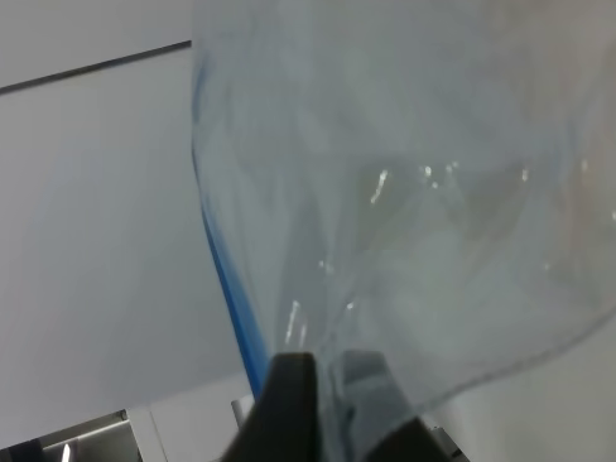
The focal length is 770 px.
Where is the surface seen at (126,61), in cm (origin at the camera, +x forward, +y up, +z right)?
(52.5, 11.6, -12.4)

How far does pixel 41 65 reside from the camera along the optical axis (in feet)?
1.683

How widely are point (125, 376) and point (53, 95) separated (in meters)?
0.242

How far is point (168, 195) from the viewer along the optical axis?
1.856ft

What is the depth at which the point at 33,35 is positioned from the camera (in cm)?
50.2

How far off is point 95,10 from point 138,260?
7.37 inches

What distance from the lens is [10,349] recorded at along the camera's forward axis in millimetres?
602

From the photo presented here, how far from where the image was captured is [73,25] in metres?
0.503

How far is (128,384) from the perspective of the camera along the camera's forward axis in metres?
0.640

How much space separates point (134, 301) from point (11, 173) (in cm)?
13.5

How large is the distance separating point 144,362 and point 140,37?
0.873 feet

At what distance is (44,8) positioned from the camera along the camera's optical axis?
1.620ft

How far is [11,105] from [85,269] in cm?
13.4

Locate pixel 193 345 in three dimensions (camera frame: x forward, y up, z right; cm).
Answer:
(63.5, -9.4, -9.4)

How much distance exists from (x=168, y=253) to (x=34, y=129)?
133mm

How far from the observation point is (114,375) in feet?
2.076

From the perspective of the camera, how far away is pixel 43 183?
54.5cm

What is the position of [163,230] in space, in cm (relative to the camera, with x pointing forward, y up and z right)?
(57.9, 0.1, -10.9)
